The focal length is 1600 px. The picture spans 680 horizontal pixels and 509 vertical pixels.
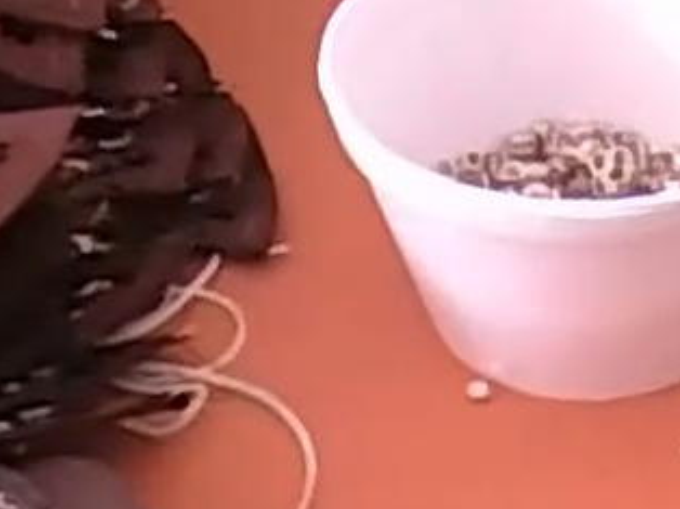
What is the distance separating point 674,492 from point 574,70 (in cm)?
13.3

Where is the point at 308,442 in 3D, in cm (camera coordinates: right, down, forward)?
(-0.8, 4.7, 40.6)

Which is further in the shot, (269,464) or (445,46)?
(445,46)

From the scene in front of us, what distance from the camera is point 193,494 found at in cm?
39.0

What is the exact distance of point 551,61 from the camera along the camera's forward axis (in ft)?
1.49

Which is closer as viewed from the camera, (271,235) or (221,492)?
(221,492)

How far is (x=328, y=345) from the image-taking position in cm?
43.6

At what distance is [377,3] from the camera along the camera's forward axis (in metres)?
0.45

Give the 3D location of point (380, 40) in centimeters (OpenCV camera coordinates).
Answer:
(1.1, -6.0, 45.1)

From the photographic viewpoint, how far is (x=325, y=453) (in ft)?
1.32

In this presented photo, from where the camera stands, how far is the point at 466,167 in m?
0.45

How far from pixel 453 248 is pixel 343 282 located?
7.4cm

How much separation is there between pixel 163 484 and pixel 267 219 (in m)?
0.10

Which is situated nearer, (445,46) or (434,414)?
(434,414)

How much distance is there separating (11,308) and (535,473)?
0.14 metres

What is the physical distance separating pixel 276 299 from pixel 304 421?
0.05 meters

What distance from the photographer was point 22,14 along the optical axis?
0.48 m

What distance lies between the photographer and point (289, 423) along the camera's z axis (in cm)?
41.2

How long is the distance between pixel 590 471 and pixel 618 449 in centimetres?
1.0

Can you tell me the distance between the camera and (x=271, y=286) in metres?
0.46

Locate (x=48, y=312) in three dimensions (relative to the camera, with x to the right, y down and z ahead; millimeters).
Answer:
(-75, 15, 425)
